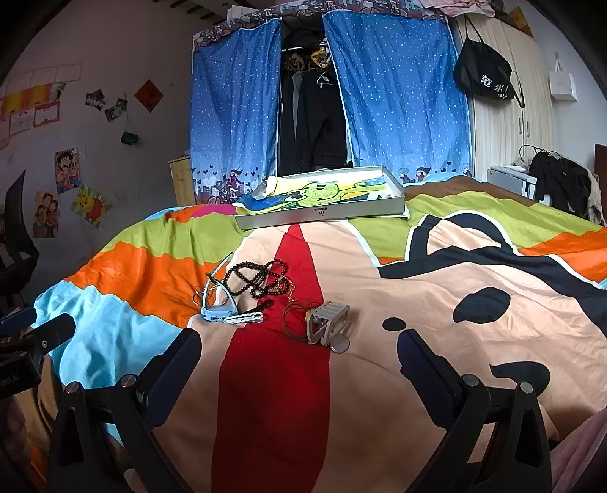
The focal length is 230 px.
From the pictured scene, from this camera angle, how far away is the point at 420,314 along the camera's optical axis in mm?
274

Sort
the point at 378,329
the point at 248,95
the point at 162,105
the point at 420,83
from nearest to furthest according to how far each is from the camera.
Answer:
the point at 378,329 < the point at 420,83 < the point at 248,95 < the point at 162,105

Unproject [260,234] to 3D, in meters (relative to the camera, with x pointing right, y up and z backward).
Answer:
(-0.077, 0.058, -0.457)

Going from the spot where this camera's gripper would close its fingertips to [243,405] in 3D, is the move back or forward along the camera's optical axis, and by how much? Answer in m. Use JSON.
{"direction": "forward", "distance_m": 0.052}

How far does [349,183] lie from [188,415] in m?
0.60

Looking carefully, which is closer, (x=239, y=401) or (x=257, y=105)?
(x=239, y=401)

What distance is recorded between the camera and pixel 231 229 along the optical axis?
50.3 cm

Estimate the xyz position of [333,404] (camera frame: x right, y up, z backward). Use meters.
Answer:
(0.030, -0.122, -0.176)

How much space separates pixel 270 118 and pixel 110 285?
1078 millimetres

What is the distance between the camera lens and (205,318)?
32.1 cm

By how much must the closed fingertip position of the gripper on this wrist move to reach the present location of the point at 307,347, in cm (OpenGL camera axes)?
(0.8, -5.9, -12.5)

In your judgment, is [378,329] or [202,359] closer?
[202,359]

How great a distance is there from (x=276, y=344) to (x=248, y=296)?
0.14m

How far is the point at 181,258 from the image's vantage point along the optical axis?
0.48 m

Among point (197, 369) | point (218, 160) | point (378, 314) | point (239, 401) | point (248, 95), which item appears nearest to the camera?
point (239, 401)

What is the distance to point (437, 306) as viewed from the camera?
11.06 inches

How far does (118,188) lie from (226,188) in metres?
1.33

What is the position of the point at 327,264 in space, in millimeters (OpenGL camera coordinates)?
(48, 0, -402)

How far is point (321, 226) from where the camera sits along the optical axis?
0.45m

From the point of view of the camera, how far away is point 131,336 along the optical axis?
25.6 centimetres

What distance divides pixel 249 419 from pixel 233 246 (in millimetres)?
342

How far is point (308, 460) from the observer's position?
0.457ft

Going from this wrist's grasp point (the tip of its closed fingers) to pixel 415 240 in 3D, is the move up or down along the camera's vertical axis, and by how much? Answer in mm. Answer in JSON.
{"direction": "up", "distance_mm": 78}

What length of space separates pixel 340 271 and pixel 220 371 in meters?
0.25

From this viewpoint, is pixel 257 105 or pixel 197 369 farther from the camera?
pixel 257 105

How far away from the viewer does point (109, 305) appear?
0.30 m

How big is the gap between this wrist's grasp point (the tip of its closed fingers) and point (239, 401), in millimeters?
121
